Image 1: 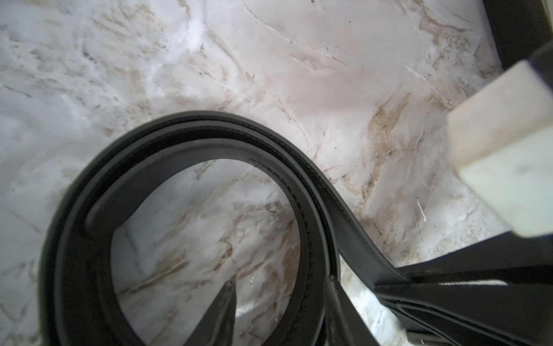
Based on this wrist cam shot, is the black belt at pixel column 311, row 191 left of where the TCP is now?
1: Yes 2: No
2
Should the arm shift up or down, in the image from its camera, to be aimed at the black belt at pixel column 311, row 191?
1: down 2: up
2
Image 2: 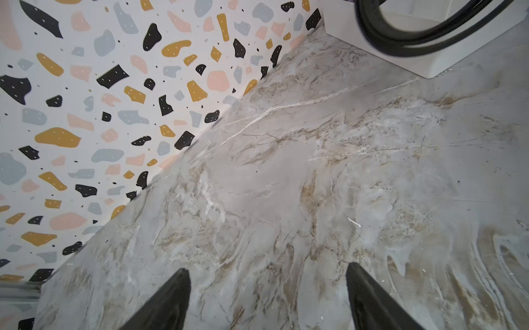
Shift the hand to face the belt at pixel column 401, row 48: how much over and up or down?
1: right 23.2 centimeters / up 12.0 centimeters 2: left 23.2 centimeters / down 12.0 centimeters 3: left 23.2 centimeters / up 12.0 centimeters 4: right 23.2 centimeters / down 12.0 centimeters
1
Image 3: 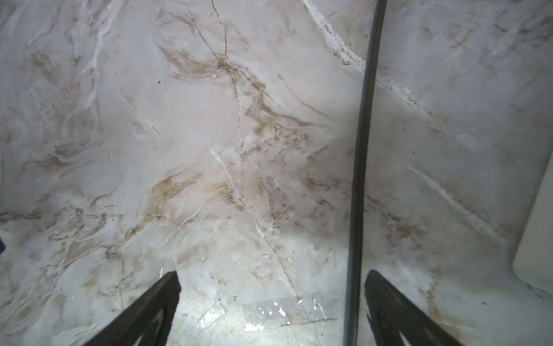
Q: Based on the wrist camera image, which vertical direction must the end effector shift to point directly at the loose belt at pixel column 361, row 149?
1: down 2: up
2
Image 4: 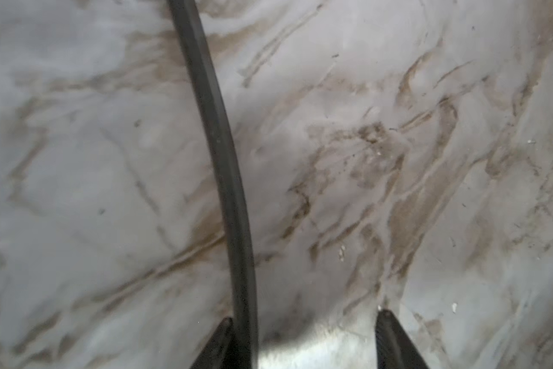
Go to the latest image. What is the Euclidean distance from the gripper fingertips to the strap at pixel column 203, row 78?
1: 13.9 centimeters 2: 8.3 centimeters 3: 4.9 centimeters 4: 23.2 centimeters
2
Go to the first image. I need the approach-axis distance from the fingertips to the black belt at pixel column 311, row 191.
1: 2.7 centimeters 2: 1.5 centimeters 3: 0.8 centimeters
1
